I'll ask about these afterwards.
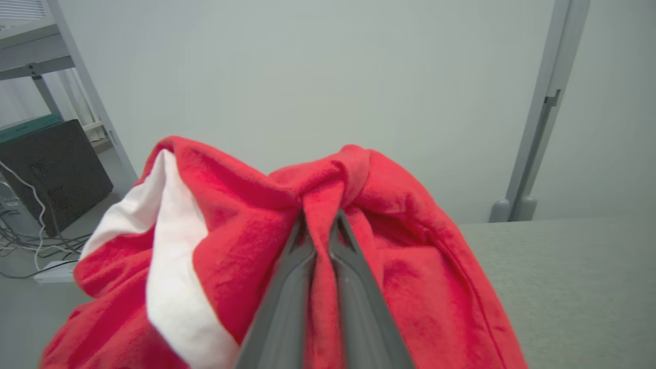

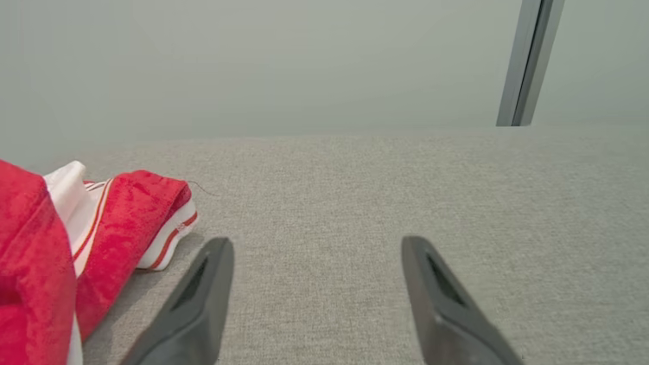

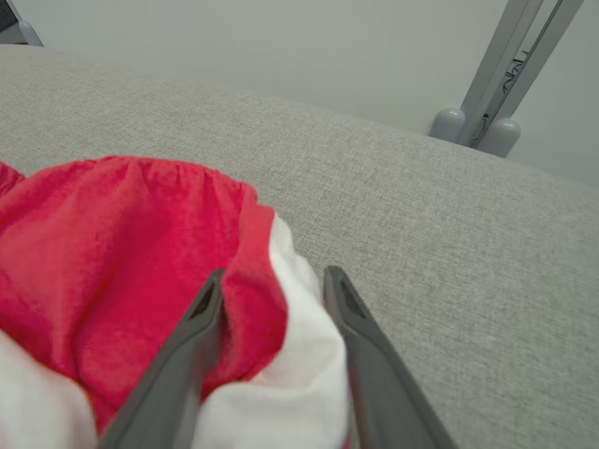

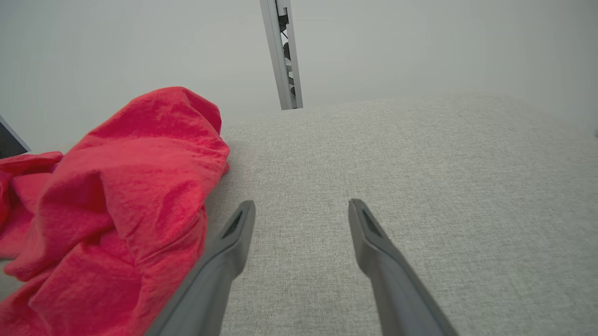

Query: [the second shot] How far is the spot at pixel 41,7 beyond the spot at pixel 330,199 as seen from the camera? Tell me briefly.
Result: Estimated 13.0 in.
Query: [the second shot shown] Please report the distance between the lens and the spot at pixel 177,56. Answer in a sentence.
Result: It's about 26.9 in away.
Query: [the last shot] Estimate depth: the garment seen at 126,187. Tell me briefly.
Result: About 5.1 in.
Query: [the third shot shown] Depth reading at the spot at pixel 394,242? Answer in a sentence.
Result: I'd estimate 6.3 in.
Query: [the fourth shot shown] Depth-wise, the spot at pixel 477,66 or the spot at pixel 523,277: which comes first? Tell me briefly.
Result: The spot at pixel 523,277.
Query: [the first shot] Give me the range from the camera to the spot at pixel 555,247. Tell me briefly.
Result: Estimated at 12.0 in.
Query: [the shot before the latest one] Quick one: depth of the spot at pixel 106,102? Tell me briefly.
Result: About 9.7 in.
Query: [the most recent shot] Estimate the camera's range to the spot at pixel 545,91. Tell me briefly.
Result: Close to 24.8 in.
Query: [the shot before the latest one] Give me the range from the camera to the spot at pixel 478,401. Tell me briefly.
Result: Close to 4.5 in.
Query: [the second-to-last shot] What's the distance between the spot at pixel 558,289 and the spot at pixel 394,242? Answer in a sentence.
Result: My estimate is 3.0 in.
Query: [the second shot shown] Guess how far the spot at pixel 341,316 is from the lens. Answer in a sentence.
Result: The spot at pixel 341,316 sits about 8.5 in away.
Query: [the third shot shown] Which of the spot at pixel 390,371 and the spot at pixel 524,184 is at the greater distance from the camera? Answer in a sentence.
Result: The spot at pixel 524,184 is more distant.
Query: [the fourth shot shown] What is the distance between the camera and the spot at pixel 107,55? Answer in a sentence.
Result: It's roughly 24.5 in from the lens.
